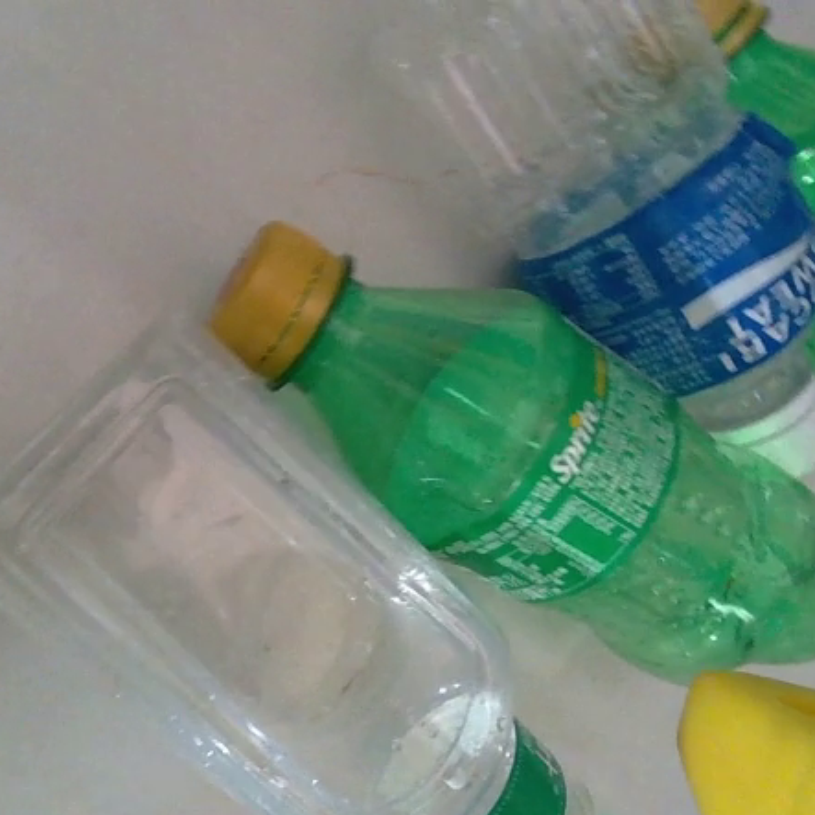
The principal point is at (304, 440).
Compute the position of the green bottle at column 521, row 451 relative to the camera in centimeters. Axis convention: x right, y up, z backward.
4.1, -0.2, -13.7
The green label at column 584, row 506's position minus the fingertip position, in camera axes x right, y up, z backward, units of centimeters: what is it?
5.3, 2.2, -4.7
